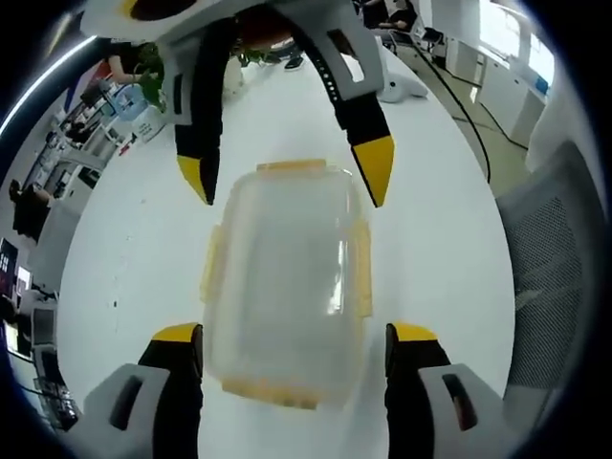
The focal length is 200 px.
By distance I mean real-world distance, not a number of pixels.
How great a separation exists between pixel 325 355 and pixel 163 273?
23.3 cm

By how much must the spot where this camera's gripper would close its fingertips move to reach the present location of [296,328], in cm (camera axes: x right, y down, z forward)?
(-0.2, 4.0, 5.0)

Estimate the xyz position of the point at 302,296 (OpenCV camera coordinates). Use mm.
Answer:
(0, 63, 187)

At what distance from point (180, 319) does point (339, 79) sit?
0.273 m

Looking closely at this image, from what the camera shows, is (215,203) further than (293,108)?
No

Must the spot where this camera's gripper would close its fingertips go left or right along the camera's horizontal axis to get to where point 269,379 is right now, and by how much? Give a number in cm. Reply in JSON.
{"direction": "left", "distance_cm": 2.9}

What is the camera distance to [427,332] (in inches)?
3.24

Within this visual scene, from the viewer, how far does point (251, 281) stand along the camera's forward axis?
0.204m

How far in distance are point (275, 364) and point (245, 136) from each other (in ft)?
1.133

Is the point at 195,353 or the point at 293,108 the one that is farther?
the point at 293,108

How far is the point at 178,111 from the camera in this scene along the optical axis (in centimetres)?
9.3

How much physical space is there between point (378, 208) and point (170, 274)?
0.903 ft

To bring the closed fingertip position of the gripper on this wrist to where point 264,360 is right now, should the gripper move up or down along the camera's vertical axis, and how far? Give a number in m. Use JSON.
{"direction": "down", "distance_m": 0.075}

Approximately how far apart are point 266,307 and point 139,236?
0.277 meters

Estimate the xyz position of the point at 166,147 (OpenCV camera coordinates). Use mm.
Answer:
(-338, -209, 392)

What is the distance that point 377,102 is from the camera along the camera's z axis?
0.263 ft

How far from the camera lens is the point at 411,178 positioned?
0.733ft

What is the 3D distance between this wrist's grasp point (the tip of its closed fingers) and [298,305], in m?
0.063

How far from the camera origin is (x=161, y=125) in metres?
0.464

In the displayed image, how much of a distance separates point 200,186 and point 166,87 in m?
0.079

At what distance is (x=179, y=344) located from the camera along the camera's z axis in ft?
0.234

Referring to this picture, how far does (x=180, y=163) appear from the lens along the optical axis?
0.398 feet

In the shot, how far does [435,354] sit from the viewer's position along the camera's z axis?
0.063 metres

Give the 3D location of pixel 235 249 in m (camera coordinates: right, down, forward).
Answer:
(-0.076, 0.020, 0.224)

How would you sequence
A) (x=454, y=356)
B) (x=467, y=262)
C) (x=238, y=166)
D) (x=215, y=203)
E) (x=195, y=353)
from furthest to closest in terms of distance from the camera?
1. (x=238, y=166)
2. (x=215, y=203)
3. (x=467, y=262)
4. (x=454, y=356)
5. (x=195, y=353)

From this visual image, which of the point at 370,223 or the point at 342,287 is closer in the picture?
the point at 342,287

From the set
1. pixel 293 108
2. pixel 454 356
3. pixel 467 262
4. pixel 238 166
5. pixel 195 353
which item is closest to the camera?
pixel 195 353
